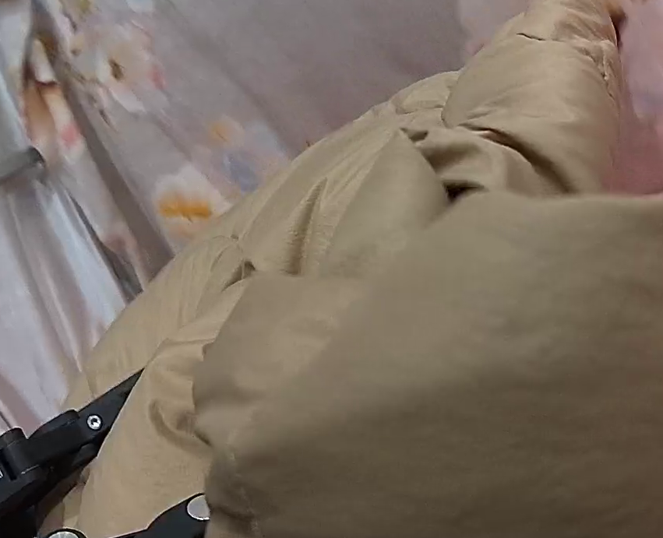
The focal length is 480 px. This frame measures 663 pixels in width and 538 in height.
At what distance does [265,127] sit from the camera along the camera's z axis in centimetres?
58.9

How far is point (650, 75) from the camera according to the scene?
34.6cm

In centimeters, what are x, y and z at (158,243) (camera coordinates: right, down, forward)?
(-29.9, -4.7, 79.9)

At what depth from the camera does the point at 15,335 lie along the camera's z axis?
63.2 cm

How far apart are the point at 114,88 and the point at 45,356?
0.433 metres

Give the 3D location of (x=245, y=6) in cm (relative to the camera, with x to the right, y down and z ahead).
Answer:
(-9.8, -29.3, 47.6)

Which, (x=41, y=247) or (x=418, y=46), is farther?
(x=41, y=247)

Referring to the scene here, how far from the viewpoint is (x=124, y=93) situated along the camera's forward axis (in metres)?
0.659

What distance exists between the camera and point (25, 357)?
0.637 m

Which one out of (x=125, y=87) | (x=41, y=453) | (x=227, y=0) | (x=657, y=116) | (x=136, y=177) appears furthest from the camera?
(x=136, y=177)

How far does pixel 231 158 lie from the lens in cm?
65.2

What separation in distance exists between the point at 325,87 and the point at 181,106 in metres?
0.236

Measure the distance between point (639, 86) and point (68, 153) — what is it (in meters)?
0.773

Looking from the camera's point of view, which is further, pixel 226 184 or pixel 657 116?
pixel 226 184

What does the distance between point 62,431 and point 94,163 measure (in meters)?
0.672

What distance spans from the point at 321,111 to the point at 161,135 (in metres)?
0.291

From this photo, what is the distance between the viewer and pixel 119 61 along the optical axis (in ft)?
2.041

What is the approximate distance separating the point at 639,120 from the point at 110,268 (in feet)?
2.609

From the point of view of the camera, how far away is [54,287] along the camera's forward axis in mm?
703

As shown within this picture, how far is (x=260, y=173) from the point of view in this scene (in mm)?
648

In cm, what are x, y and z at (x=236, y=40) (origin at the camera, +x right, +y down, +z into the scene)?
(-11.3, -26.7, 51.4)

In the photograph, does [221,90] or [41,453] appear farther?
[221,90]

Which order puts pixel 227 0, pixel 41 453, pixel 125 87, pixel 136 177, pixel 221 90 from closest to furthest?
pixel 41 453, pixel 227 0, pixel 221 90, pixel 125 87, pixel 136 177
